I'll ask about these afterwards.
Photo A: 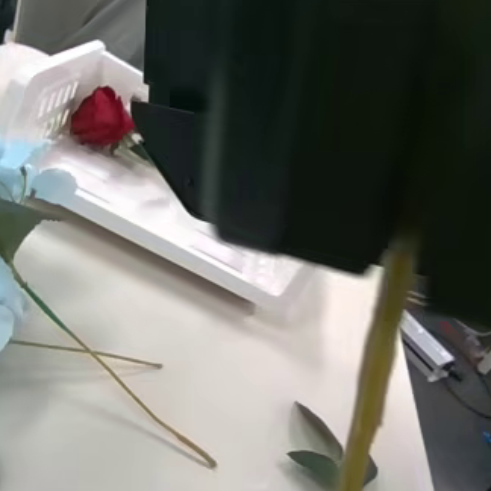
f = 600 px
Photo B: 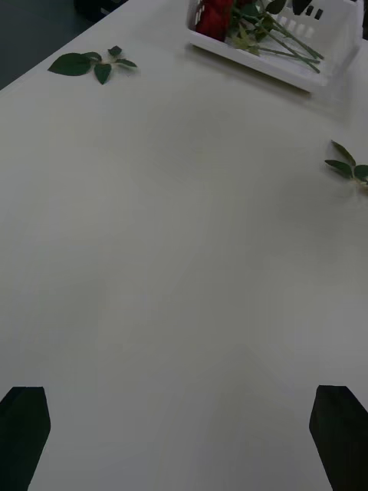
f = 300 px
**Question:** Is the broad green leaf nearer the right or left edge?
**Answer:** Left

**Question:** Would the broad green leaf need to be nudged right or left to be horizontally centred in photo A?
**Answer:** Left

